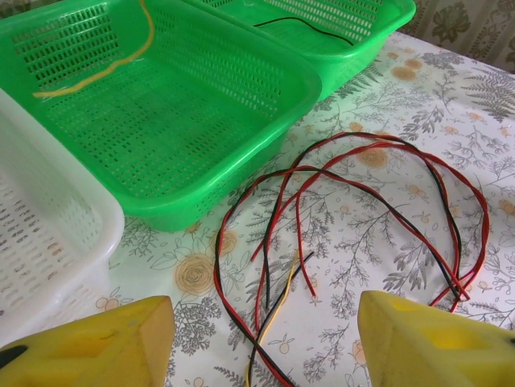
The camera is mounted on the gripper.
<question>Forward distance along the approach axis, fingertips to the white basket at <61, 222>? Use inches.</question>
<answer>7.7 inches</answer>
<question>The green basket at <188, 118>: nearer than 11 inches to the end effector's fingertips? Answer yes or no.</question>
<answer>no</answer>
<question>Is the gripper more to the left than the white basket at <61, 222> is? Answer yes or no.</question>
<answer>no</answer>
